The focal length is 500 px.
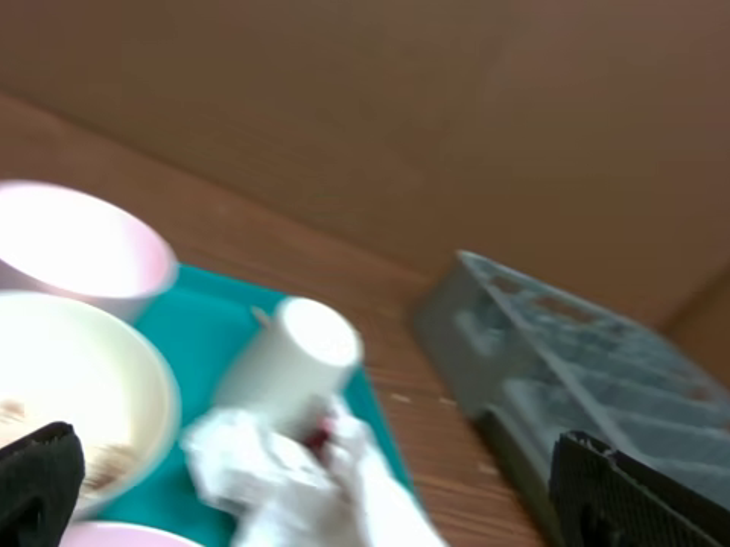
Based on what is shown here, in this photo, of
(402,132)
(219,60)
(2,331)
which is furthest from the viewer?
(402,132)

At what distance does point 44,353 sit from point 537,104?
2.045 feet

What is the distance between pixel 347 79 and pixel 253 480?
1.510ft

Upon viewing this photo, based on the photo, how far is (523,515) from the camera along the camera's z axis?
42.6 centimetres

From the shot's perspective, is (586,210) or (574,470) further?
(586,210)

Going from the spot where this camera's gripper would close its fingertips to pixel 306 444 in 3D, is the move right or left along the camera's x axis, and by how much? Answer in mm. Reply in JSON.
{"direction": "left", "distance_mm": 24}

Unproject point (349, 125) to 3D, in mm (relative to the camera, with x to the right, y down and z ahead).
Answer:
(-21, -181, 603)

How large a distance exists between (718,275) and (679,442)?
1.718 feet

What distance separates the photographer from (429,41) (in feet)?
1.86

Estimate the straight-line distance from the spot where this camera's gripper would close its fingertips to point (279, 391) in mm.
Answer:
203

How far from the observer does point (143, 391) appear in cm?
25.3

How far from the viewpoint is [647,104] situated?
0.70m

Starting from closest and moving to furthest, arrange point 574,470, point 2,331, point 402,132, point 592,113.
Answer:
point 574,470, point 2,331, point 402,132, point 592,113

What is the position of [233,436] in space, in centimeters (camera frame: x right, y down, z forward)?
(-7.1, 8.8, 25.9)

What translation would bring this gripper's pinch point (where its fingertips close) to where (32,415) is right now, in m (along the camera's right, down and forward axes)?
(-0.150, 0.034, 0.127)

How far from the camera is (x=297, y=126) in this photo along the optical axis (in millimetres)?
585

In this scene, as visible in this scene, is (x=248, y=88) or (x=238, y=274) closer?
(x=238, y=274)

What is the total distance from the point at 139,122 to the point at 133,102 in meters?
0.02

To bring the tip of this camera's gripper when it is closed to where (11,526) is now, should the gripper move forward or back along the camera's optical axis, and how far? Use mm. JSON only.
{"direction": "back", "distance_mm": 23}

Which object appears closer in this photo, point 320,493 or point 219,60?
point 320,493

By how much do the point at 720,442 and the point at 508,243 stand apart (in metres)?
0.36

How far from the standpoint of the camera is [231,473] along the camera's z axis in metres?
0.25

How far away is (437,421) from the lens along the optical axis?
1.513 ft

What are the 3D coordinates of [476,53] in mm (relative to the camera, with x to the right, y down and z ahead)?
(129, -258, 592)

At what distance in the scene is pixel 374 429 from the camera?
0.38m

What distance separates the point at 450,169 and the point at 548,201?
0.18 meters

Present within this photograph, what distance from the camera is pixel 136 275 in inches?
12.95
